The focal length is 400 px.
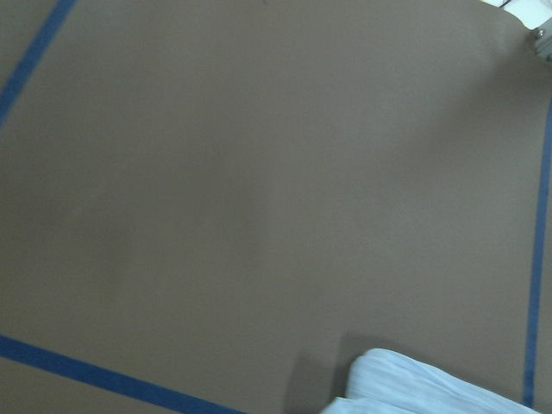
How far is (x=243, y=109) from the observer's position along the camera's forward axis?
0.946 feet

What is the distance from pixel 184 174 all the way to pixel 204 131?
0.114ft

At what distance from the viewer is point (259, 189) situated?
0.28 m

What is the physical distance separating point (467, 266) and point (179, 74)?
0.835ft

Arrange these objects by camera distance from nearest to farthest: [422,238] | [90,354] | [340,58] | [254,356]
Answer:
[90,354] < [254,356] < [422,238] < [340,58]

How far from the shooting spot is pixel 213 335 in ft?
0.80

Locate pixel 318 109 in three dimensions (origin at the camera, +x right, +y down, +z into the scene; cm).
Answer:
(3.2, -7.6, 30.5)

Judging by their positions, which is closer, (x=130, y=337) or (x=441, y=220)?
(x=130, y=337)

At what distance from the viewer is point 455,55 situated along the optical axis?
0.36 metres

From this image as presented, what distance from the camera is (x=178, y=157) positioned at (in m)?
0.27

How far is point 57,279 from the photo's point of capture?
0.23m

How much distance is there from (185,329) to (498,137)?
11.69 inches

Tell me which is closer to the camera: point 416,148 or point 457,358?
point 457,358

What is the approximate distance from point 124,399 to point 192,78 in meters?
0.21

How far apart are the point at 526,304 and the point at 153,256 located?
0.28 meters

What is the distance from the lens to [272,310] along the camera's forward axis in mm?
257

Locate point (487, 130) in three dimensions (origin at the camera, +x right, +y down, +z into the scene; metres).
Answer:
(0.181, -0.067, 0.343)

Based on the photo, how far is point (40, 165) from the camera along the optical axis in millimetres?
242

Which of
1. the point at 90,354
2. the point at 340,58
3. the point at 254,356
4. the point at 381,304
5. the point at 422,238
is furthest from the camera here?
the point at 340,58

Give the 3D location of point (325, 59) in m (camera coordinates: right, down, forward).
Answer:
(0.039, -0.119, 0.318)

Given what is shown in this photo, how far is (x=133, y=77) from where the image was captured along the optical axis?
272 mm

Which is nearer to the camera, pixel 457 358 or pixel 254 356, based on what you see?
pixel 254 356

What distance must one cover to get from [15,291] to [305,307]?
170 millimetres
